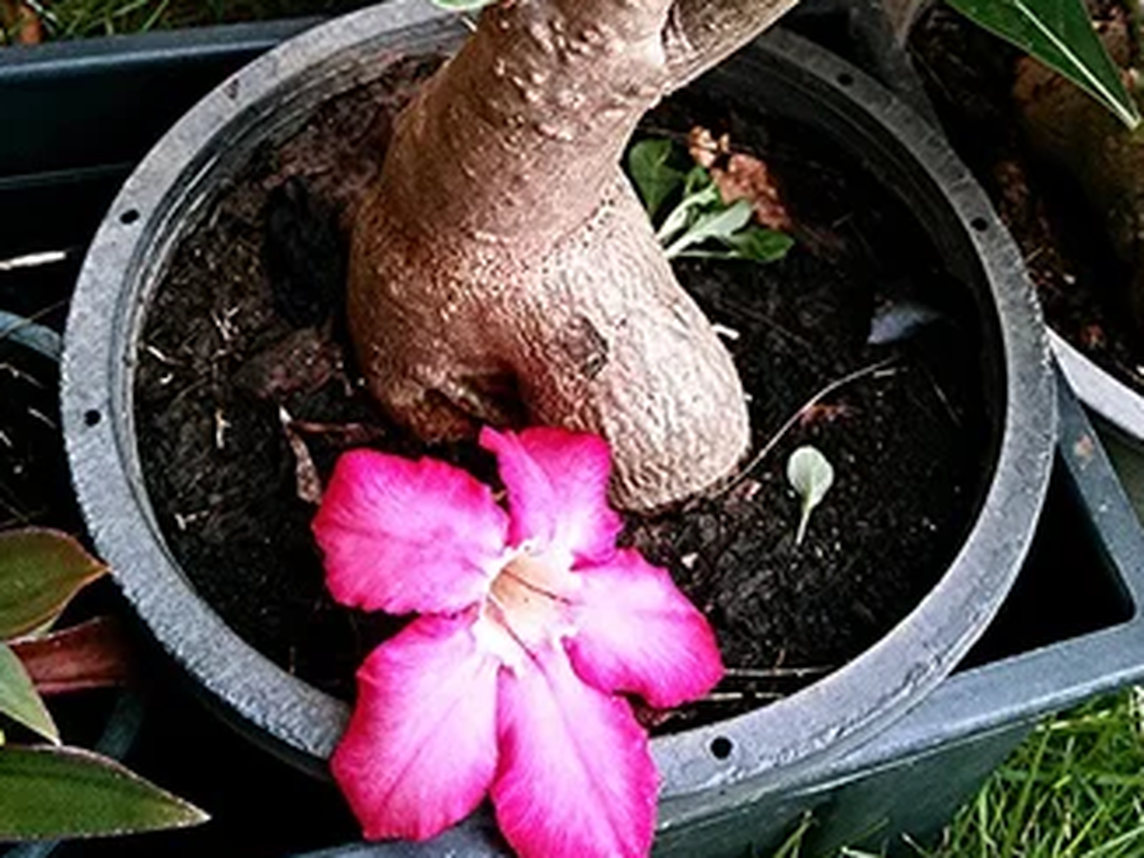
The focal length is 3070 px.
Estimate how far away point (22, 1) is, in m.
0.82
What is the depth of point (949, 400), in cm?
67.9
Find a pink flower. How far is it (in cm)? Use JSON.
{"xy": [509, 656], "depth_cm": 59.2}
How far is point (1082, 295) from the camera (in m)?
0.73
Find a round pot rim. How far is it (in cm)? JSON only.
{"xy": [673, 751], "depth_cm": 58.5}
